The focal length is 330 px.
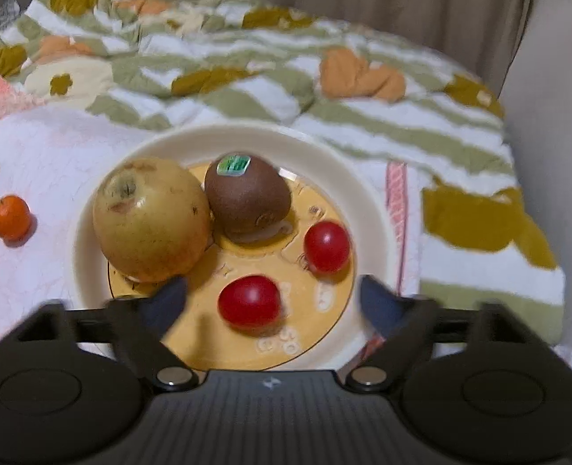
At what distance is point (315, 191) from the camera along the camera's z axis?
24.5cm

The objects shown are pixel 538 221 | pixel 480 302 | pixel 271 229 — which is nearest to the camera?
pixel 271 229

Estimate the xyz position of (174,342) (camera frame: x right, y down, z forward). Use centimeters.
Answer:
(-6.3, 6.4, 17.4)

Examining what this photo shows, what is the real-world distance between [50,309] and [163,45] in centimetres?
85.2

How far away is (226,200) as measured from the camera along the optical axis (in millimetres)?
193

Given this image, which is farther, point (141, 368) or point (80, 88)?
point (80, 88)

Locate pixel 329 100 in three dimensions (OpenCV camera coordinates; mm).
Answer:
(97, -282, 670)

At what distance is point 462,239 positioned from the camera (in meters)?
0.370

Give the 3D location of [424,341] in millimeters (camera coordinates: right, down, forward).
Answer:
(34, 27, 74)

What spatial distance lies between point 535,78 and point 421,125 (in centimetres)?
52.3

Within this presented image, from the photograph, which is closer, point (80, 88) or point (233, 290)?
point (233, 290)

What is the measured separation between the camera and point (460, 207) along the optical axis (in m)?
0.401

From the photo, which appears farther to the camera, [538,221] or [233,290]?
[538,221]

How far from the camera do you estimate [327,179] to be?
239mm

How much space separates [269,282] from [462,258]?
28.6 cm

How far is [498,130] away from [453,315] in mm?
764

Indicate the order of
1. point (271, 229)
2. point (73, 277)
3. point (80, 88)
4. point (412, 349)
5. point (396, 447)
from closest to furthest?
point (396, 447)
point (412, 349)
point (73, 277)
point (271, 229)
point (80, 88)

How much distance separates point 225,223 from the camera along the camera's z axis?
0.657ft

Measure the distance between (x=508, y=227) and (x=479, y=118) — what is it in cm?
44.8

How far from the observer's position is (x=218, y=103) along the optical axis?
0.534 meters

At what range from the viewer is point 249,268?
0.676ft

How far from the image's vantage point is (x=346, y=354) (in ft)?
0.494

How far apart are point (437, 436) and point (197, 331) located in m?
0.158
